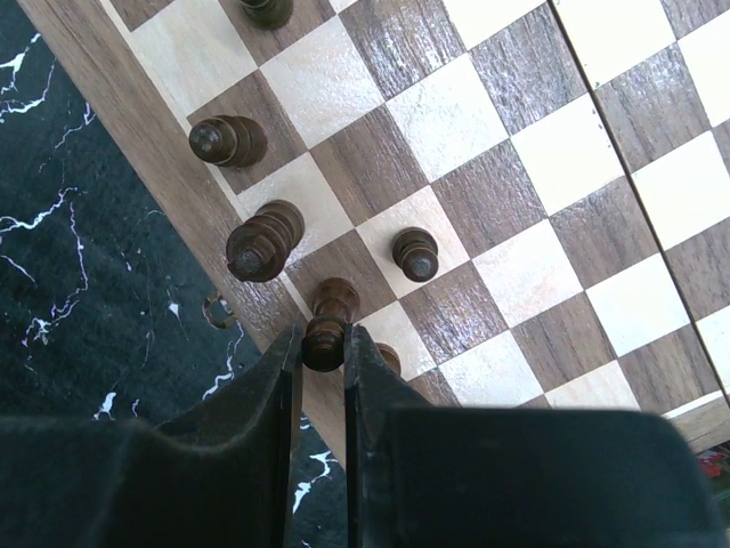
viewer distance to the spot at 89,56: 159 millimeters
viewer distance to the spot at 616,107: 162 millimeters
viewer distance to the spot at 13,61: 182 millimeters
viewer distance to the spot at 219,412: 79 millimeters
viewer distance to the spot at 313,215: 172 millimeters
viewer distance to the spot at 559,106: 162 millimeters
